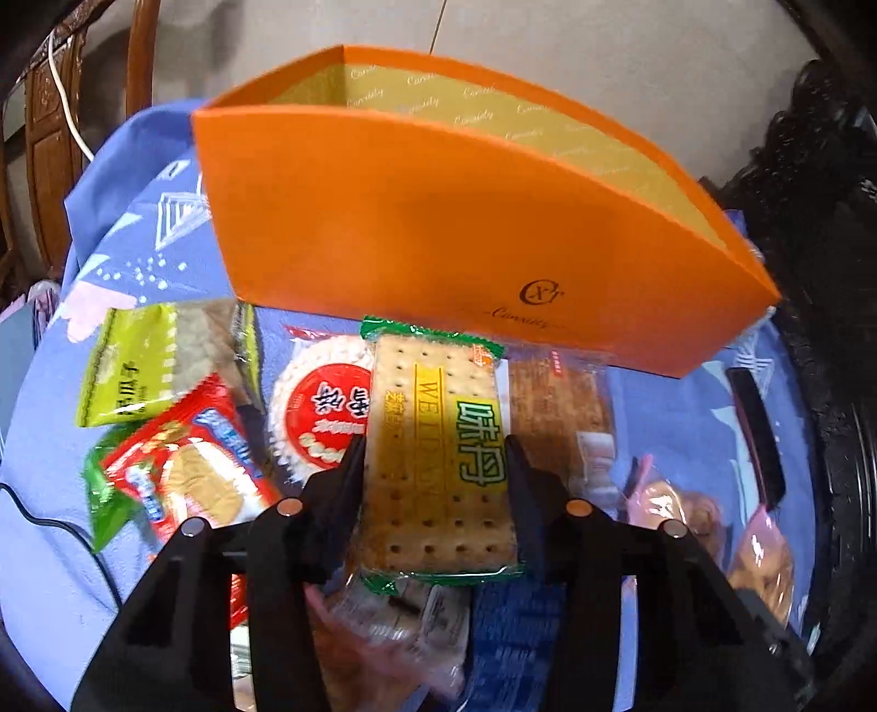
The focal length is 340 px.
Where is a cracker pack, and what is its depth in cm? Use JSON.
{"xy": [437, 515], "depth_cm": 9.3}
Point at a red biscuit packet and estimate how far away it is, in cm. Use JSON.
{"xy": [187, 463], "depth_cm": 9.0}
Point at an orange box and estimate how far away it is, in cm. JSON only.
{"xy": [409, 186], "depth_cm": 10.8}
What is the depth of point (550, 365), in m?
0.170
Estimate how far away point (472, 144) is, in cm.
9.3
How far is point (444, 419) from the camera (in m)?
0.112
